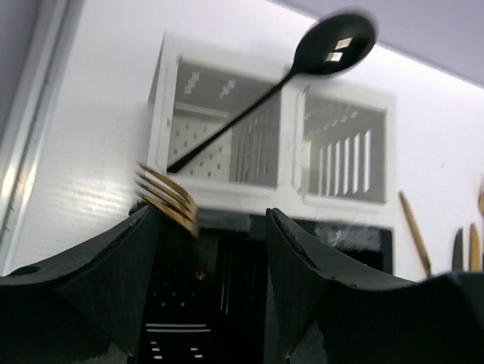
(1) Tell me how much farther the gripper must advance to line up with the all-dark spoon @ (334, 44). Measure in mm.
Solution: roughly 113 millimetres
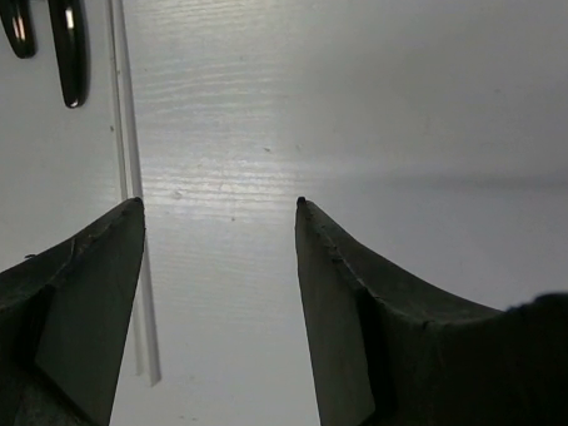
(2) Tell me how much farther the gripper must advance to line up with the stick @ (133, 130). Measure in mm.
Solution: roughly 95 millimetres
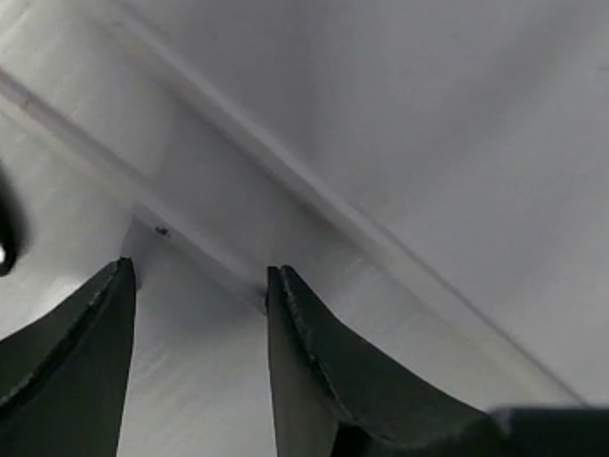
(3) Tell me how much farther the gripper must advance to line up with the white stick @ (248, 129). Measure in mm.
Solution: roughly 16 millimetres
